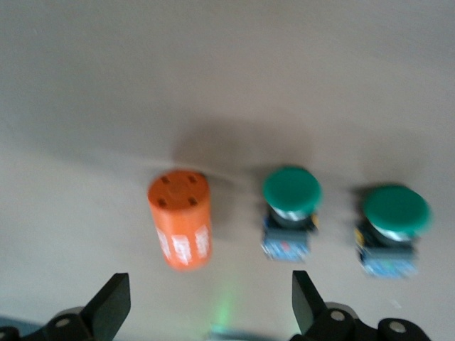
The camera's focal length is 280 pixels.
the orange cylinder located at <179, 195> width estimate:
0.041 m
